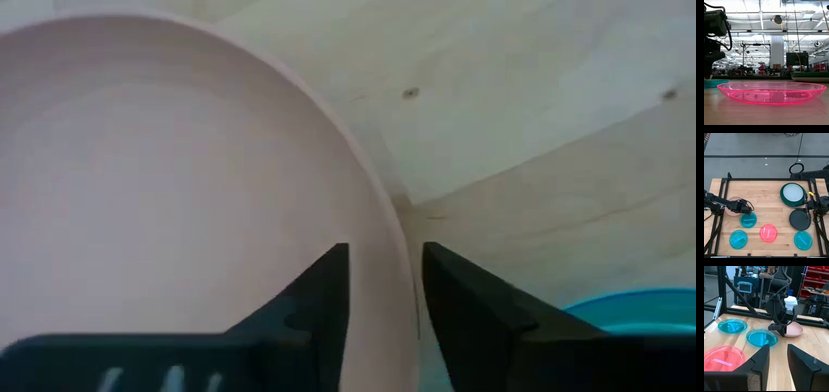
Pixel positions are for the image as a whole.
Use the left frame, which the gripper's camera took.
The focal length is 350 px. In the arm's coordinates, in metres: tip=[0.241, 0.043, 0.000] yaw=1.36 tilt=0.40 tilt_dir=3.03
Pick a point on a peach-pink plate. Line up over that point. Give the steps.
Peach-pink plate: pixel (164, 196)
Spot straight below the gripper: (382, 257)
Gap right in the image ≈ -0.082 m
Gap up in the image ≈ 0.022 m
Image right, in the arm's axes = (cos(yaw), sin(yaw)) = (cos(1.36), sin(1.36)) = (0.209, 0.978)
Image up, in the arm's axes = (-sin(yaw), cos(yaw)) = (-0.978, 0.209)
Move = gap right × image right + gap up × image up = -0.082 × (0.209, 0.978) + 0.022 × (-0.978, 0.209) = (-0.039, -0.076) m
New position = tip + move = (0.241, 0.043) + (-0.039, -0.076) = (0.202, -0.033) m
Distance to move = √((-0.039)² + (-0.076)²) = 0.085 m
Lined up to begin with (within 0.02 m)? 0.085 ≥ 0.02, so no
